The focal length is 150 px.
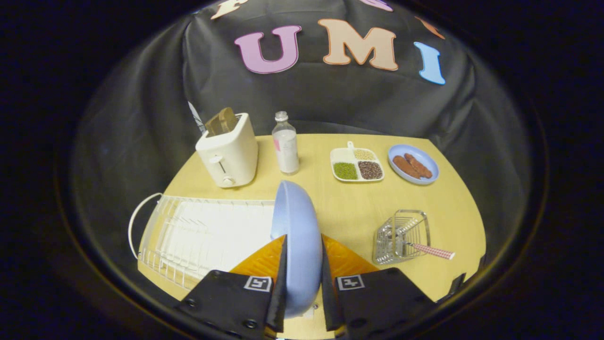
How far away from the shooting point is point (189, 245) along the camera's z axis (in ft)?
0.86

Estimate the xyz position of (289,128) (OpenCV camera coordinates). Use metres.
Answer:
(-0.041, -0.132, 0.360)

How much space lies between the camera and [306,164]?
18.91 inches

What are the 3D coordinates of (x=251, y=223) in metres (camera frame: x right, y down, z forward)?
(-0.124, 0.121, 0.319)

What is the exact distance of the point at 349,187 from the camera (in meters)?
0.40

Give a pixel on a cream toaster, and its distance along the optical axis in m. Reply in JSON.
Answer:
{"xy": [229, 153], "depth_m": 0.338}

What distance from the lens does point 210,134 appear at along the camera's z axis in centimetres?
35.8

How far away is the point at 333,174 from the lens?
0.42m

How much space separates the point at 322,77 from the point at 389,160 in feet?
1.54

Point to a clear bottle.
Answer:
(286, 144)

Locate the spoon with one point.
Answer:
(427, 249)

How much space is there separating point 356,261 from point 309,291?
38 millimetres

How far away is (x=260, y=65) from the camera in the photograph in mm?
479

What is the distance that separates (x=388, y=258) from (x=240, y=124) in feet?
1.62

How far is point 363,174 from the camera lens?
1.355ft

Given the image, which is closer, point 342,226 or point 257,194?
point 342,226

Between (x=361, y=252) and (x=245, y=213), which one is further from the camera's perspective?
(x=245, y=213)

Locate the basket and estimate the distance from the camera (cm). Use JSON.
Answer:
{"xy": [401, 236], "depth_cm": 27.2}

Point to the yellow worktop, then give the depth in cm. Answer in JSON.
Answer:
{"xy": [354, 208], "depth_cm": 35.1}

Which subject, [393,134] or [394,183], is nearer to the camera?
[394,183]

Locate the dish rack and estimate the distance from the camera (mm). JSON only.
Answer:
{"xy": [198, 236], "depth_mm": 284}

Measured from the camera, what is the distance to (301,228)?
101 mm

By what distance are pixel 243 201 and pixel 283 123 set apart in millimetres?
233
